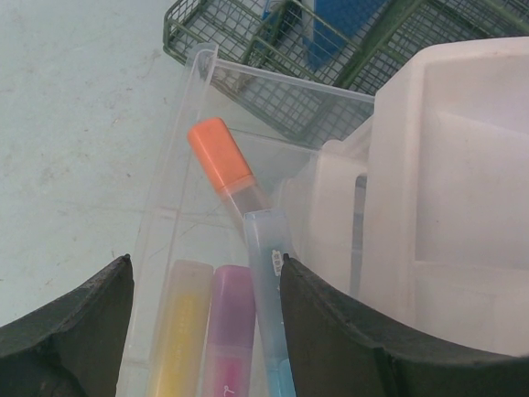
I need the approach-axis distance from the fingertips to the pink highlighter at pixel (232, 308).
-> 9 millimetres
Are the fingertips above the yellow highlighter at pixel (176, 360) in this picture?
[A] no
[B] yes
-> B
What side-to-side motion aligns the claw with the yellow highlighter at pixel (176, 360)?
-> left: 15 millimetres
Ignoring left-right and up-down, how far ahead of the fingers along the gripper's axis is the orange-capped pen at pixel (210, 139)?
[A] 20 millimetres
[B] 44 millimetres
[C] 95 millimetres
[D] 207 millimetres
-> C
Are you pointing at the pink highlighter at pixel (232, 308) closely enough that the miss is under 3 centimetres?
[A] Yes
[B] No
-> B
